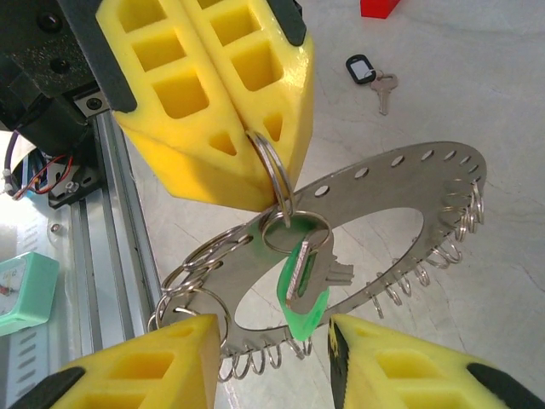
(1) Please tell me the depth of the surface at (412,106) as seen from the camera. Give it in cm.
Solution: About 30.2 cm.
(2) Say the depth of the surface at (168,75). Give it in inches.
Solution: About 3.0 in.
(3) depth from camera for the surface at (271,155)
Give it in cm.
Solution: About 7.5 cm.
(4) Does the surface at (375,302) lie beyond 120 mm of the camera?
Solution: Yes.
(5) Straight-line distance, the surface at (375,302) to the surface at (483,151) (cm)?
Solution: About 14.8 cm.
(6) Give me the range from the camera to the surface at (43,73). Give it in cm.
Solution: About 10.9 cm.
